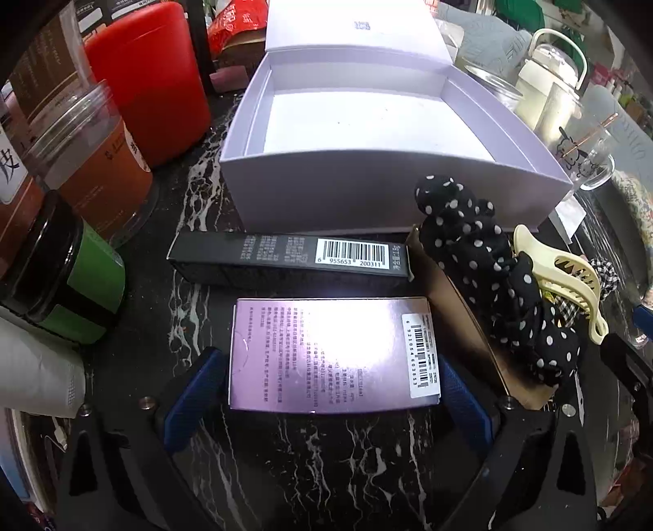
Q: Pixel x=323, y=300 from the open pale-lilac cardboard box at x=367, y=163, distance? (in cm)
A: Approximately 6.3 cm.
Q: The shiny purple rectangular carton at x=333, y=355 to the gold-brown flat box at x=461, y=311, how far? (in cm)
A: Approximately 5.6 cm.
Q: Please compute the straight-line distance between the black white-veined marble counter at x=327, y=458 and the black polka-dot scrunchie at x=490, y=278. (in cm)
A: Approximately 10.0 cm.
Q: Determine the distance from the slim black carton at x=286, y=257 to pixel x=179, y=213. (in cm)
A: Approximately 10.6 cm.
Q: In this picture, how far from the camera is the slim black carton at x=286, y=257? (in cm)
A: Approximately 10.8 cm.
